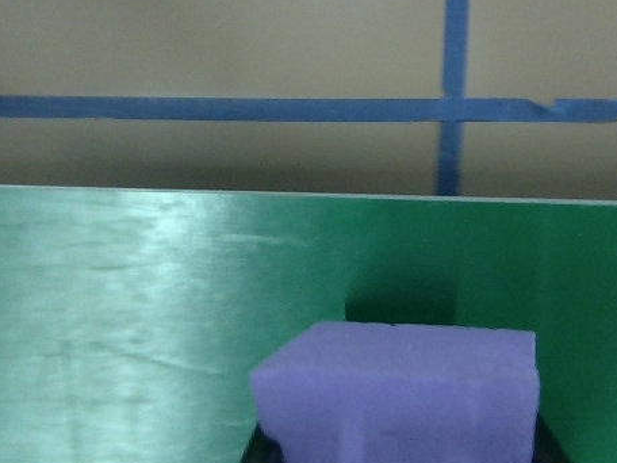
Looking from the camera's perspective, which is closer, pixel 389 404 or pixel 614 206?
pixel 389 404

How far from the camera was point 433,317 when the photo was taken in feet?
0.65

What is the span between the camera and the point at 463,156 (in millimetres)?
262

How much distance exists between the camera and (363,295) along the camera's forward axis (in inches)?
7.92

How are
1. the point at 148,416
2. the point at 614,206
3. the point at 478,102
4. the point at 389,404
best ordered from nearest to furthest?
1. the point at 389,404
2. the point at 614,206
3. the point at 148,416
4. the point at 478,102

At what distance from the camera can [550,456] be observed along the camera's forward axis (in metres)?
0.13

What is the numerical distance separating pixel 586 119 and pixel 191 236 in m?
0.17

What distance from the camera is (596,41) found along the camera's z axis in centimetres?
25.2

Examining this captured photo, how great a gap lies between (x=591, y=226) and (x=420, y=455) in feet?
0.32

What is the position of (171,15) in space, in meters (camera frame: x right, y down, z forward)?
(-0.061, -0.097, 0.283)

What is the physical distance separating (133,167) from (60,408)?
0.11 meters

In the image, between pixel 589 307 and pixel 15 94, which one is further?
pixel 15 94

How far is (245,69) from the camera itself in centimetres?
27.7

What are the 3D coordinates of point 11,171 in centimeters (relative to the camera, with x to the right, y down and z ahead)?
(-13.6, -2.8, 29.7)

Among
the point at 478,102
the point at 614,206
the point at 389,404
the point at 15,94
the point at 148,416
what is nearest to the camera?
the point at 389,404

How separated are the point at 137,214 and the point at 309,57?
109 mm

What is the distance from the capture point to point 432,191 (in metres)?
0.27

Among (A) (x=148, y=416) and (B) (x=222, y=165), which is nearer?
(A) (x=148, y=416)

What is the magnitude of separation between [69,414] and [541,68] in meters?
0.22

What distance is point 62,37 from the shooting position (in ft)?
0.96

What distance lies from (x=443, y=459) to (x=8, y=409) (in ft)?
0.52

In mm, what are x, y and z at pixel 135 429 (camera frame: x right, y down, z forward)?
(-57, 66, 215)

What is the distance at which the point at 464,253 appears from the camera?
7.68 inches
